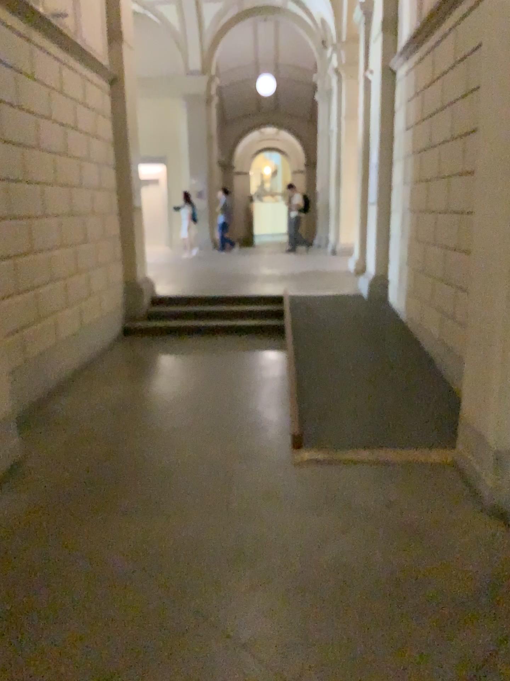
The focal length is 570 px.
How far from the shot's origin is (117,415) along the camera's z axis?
4348mm

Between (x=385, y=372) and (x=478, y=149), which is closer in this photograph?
(x=478, y=149)

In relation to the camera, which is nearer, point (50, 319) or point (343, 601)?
point (343, 601)

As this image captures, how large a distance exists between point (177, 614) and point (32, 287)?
10.3 feet

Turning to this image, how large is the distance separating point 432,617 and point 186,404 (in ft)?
8.99

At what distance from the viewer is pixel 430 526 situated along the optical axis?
2773 mm

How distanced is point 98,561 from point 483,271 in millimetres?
2335

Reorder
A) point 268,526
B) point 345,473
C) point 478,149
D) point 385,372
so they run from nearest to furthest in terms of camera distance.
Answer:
1. point 268,526
2. point 478,149
3. point 345,473
4. point 385,372

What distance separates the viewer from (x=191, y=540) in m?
2.69

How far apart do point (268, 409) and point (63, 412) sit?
5.13 feet

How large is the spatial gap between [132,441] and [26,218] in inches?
77.9

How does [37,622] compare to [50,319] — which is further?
[50,319]

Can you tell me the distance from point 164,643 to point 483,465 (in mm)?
1847

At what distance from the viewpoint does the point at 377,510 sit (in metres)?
2.93

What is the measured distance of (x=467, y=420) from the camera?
127 inches

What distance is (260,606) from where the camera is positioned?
2225 millimetres

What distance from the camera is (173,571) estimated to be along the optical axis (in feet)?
8.03

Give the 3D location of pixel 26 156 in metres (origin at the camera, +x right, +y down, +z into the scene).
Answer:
(-1.77, -1.37, 4.47)

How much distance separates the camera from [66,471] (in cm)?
343

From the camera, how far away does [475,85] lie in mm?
3031

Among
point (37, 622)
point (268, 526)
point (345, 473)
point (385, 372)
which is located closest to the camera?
point (37, 622)

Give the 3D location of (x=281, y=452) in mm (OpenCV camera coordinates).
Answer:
(177, 761, 3676)

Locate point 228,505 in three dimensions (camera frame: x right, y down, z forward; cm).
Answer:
(-13, 90, 301)
